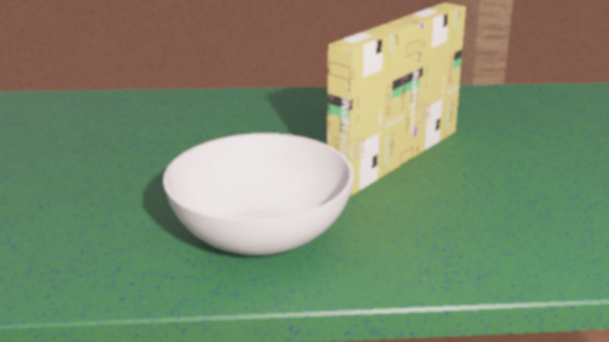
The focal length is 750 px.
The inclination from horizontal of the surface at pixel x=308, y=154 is 74°.
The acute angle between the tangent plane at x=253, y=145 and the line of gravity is 13°.
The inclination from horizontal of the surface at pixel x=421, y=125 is 90°.
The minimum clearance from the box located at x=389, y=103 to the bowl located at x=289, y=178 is 1.8cm.
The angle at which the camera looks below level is 27°.
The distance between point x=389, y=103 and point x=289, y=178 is 13.1cm.
